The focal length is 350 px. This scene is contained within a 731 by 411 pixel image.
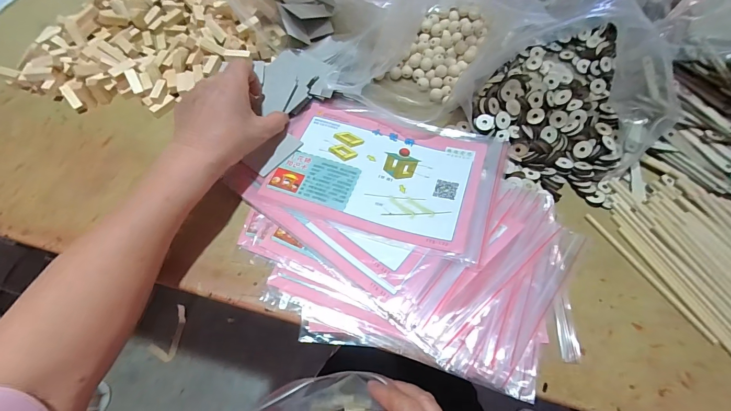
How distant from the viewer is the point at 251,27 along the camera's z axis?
17.46 inches

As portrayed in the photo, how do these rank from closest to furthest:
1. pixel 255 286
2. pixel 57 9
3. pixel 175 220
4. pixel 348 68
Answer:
pixel 175 220
pixel 255 286
pixel 348 68
pixel 57 9

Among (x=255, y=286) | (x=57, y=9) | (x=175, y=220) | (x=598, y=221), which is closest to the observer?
(x=175, y=220)

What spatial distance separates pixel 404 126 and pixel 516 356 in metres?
0.262

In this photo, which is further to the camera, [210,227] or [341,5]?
[341,5]

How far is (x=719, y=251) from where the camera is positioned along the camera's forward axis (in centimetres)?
34.3

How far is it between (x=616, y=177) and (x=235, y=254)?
1.360ft

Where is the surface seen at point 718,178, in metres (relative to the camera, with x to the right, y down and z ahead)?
(0.372, -0.028, 0.373)

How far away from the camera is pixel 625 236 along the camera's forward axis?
362 millimetres

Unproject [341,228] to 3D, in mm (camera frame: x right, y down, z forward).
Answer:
(-24, 23, 351)

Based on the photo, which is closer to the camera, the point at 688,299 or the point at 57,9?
the point at 688,299

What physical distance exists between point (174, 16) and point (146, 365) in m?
0.919

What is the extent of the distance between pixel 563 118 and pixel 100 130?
0.535m

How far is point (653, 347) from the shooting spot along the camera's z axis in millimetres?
319

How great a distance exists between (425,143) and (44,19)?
56.7cm

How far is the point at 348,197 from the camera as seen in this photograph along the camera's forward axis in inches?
14.46

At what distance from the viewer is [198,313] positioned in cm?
103.1

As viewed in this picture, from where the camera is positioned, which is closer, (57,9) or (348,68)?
(348,68)

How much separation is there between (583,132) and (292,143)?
1.066ft

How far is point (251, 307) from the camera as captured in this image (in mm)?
321

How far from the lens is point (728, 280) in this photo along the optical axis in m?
0.328

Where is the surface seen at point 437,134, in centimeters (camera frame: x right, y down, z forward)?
(8.4, -8.3, 41.2)

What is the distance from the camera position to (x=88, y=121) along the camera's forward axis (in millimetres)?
417
